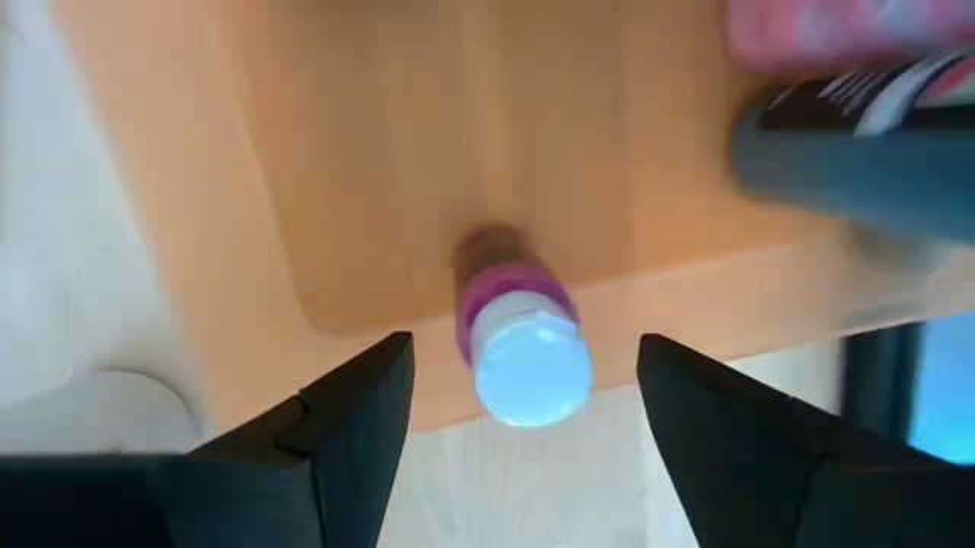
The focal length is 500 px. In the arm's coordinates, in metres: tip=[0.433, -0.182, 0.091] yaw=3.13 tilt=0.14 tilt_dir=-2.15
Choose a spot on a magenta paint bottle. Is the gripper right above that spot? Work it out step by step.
Magenta paint bottle: at (523, 349)
Going straight down, the gripper lands at: (532, 354)
Offset right in the picture ≈ -0.002 m
Offset up in the picture ≈ 0.002 m
Picture right, in the arm's axes = (cos(yaw), sin(yaw)) = (cos(3.13), sin(3.13)) = (-1.000, 0.012)
Picture up, in the arm's axes = (-sin(yaw), cos(yaw)) = (-0.012, -1.000)
Move = offset right * picture right + offset up * picture up = -0.002 * (-1.000, 0.012) + 0.002 * (-0.012, -1.000) = (0.002, -0.002) m
Goal = tip + move = (0.433, -0.182) + (0.002, -0.002) = (0.435, -0.184) m
Length of the move = sqrt(0.002^2 + (-0.002)^2) = 0.003 m
Lined up (within 0.02 m)? 0.003 < 0.02, so yes
